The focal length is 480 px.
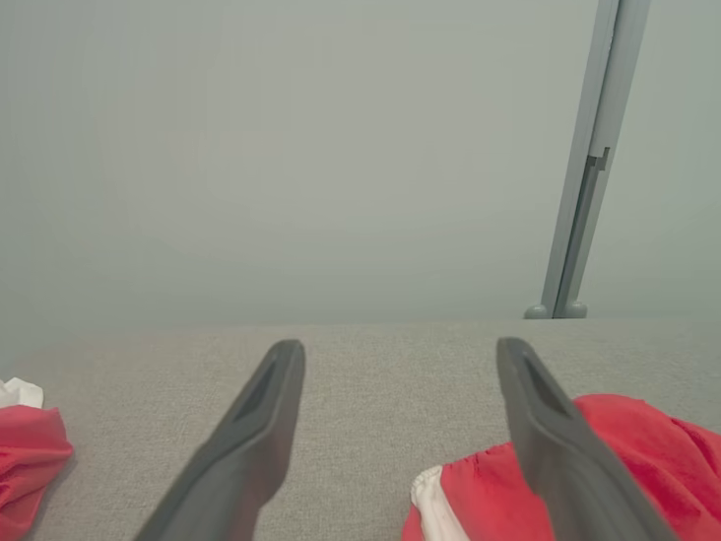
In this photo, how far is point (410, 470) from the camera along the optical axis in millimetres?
304

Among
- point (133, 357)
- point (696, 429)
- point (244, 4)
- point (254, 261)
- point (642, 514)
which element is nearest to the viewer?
point (642, 514)

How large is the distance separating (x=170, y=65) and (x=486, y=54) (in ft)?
1.341

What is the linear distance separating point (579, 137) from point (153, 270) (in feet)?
2.202

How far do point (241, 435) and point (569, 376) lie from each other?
0.381 meters

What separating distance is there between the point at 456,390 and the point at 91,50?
604 millimetres

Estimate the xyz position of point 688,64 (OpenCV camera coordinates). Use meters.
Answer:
(0.478, -0.303, 0.679)

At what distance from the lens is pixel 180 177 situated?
708mm

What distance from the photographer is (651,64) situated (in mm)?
681

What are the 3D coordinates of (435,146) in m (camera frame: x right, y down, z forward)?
(0.111, -0.178, 0.709)

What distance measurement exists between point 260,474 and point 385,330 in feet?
1.403

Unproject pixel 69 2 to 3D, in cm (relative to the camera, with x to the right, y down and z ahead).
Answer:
(-34.0, -31.4, 61.8)

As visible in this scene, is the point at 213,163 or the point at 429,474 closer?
the point at 429,474

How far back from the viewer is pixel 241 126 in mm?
687

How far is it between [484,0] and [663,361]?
50.1 centimetres

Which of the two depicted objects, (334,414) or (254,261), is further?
(254,261)

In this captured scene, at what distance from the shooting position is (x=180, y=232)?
2.422 feet

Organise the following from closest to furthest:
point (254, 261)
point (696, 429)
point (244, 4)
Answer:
point (696, 429)
point (244, 4)
point (254, 261)

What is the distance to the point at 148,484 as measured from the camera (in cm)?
30.6

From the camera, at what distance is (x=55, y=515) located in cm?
28.8

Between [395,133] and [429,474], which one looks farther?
[395,133]

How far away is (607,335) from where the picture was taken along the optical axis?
1.561 ft

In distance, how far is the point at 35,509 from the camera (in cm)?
28.2
